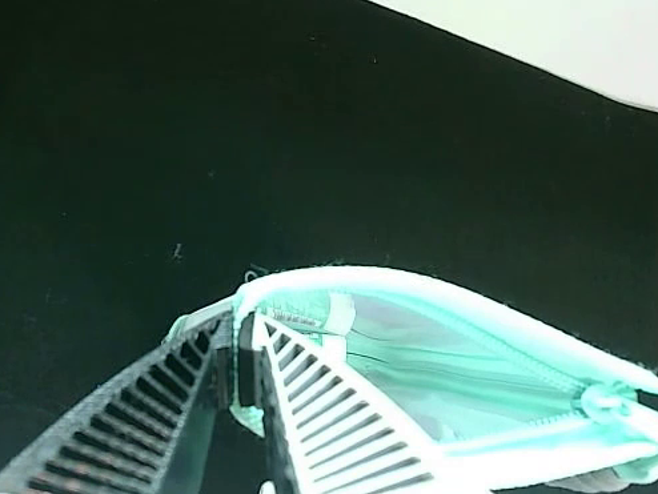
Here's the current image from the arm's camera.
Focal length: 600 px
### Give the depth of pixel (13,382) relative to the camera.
Roughly 9.8 inches from the viewpoint.

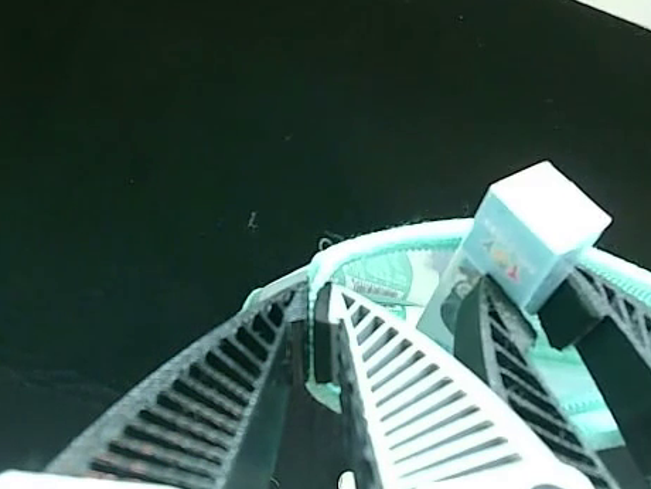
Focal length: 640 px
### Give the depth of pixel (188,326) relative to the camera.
Roughly 10.9 inches from the viewpoint.

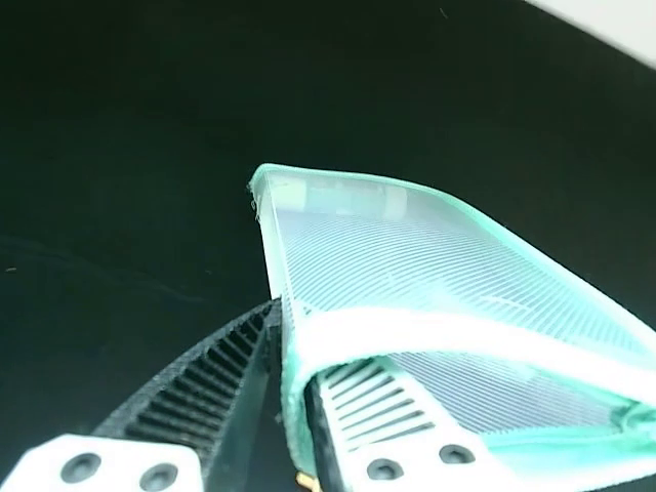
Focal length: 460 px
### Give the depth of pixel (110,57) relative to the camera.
Roughly 10.7 inches from the viewpoint.

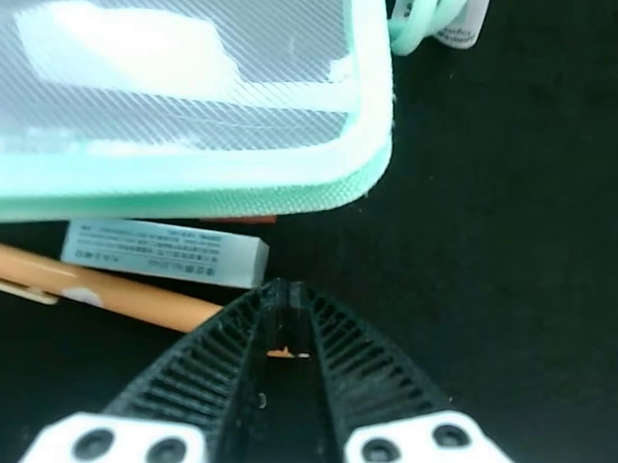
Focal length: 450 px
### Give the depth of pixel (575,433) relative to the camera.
Roughly 5.3 inches from the viewpoint.

